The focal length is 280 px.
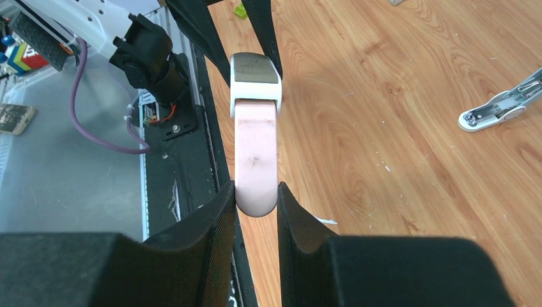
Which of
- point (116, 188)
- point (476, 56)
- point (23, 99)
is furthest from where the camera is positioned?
point (23, 99)

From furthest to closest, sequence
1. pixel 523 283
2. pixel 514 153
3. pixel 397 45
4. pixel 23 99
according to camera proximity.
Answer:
pixel 23 99 → pixel 397 45 → pixel 514 153 → pixel 523 283

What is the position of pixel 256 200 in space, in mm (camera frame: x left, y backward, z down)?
(6, -134, 24)

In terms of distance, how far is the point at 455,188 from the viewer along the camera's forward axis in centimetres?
32.3

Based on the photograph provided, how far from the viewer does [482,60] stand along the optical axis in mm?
382

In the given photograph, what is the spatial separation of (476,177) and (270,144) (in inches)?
12.08

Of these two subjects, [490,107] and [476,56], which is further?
[476,56]

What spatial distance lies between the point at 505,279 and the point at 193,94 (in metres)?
0.510

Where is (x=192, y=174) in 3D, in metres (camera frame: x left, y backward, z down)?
(0.121, -0.439, 0.036)

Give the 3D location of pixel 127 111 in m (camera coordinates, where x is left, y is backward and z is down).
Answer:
(0.283, -0.550, -0.081)

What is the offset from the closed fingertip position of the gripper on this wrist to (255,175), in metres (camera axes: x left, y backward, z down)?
(0.000, 0.014, -0.008)

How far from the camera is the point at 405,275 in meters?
0.031

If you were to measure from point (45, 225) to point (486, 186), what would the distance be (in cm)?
67.7

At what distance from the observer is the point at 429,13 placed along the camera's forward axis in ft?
1.452

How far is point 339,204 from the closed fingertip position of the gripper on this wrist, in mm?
233

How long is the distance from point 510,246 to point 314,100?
29.6 cm

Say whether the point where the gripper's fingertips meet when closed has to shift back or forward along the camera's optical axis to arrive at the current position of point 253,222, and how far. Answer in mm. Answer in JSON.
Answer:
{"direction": "forward", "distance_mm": 229}

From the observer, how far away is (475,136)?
34.2 cm

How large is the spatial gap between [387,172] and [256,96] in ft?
0.885

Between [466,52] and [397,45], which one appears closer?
[466,52]

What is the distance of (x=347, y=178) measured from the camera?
14.43 inches

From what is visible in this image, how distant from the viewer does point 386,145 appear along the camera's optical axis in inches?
14.58

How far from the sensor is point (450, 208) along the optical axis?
1.035 ft

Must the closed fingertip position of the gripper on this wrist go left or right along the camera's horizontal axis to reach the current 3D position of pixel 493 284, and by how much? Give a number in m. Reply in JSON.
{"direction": "right", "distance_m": 0.031}

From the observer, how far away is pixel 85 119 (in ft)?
1.895

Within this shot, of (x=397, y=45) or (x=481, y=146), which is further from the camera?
(x=397, y=45)

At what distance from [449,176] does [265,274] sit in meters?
0.256
